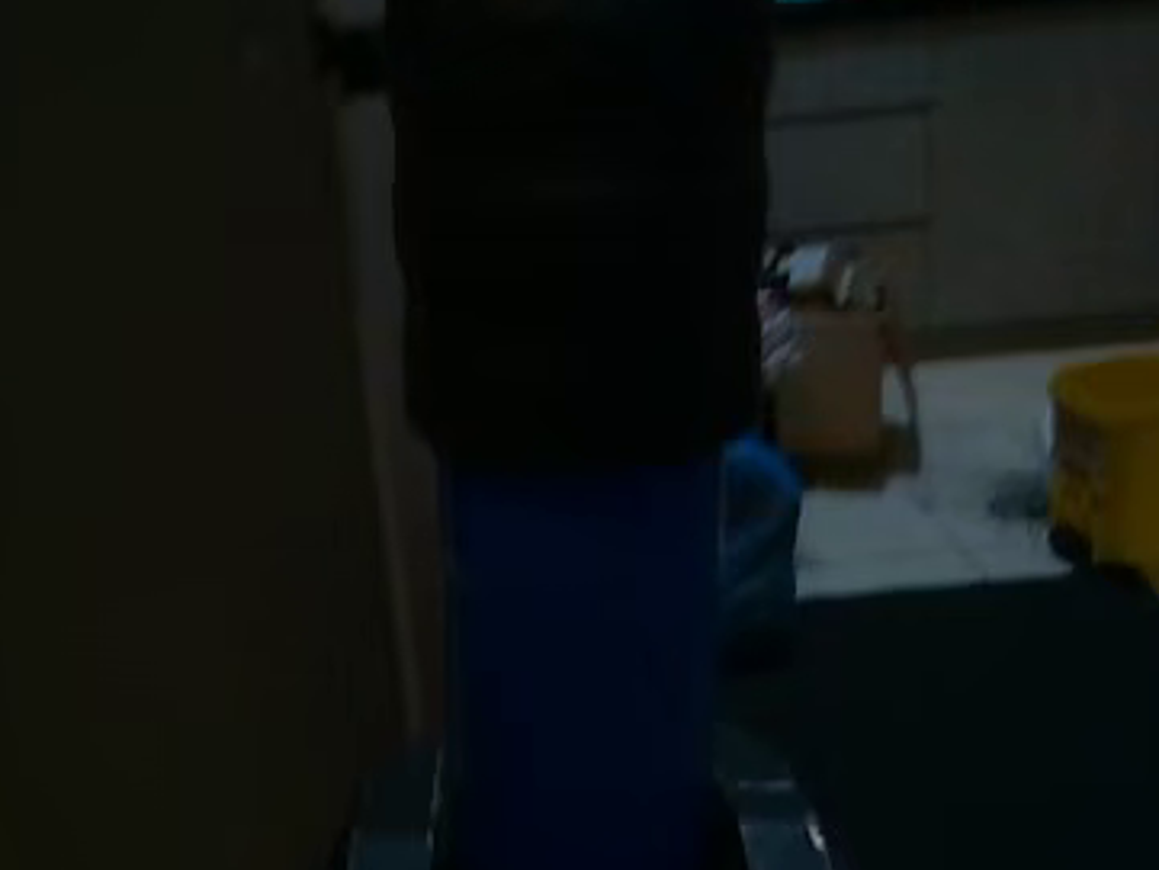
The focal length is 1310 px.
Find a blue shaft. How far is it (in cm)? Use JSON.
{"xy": [582, 576], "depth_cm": 7.3}
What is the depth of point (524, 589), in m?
0.074
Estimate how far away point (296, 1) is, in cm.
83.8
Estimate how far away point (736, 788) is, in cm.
8.7
